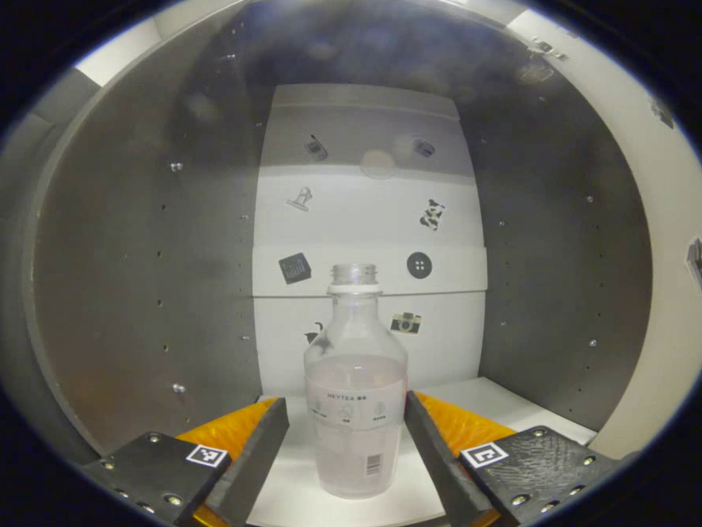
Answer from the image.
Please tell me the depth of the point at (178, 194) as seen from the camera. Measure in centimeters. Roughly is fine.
15 cm
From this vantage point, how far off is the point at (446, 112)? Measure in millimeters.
426 mm
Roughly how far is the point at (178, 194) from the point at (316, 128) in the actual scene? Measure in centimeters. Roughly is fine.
34 cm
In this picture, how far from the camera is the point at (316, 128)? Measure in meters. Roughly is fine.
0.40 m
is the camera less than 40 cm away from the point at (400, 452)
Yes
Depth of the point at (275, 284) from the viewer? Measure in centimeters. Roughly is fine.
36 cm
